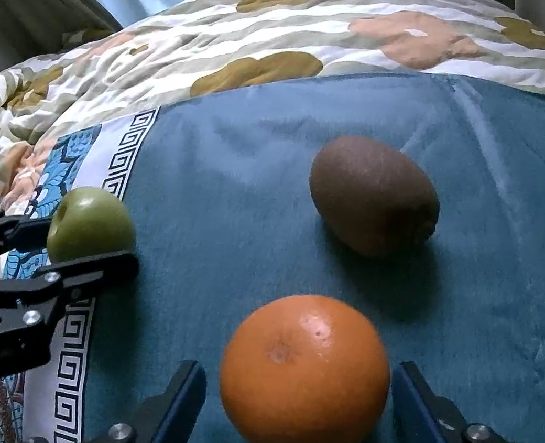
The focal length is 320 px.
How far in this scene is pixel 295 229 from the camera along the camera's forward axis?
15.7 cm

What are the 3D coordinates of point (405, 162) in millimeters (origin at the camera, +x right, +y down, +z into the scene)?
(56, -27, 128)

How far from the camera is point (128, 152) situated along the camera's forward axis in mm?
225

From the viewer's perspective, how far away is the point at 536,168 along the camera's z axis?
0.149 m

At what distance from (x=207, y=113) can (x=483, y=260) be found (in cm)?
20.3

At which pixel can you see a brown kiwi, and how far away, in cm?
[374,204], 11.9 cm

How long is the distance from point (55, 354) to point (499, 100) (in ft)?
1.132

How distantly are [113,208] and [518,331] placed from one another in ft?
0.658

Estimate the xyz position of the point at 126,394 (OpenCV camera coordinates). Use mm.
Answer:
(-74, 81, 130)

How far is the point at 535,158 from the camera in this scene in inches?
6.01

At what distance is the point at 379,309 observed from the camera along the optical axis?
0.128 metres

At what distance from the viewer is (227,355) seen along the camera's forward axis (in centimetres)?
9.7

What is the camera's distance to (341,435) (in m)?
0.074

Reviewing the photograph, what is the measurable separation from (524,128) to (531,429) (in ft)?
0.624

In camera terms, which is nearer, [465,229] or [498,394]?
[498,394]

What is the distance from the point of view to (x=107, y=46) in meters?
0.827

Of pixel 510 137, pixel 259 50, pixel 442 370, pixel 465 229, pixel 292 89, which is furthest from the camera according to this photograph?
pixel 259 50

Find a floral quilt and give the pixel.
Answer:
(296, 36)

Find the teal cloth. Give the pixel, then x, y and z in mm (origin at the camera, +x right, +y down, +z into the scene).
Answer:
[505, 293], at (107, 28, 117)

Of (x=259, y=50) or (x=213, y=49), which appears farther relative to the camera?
(x=213, y=49)
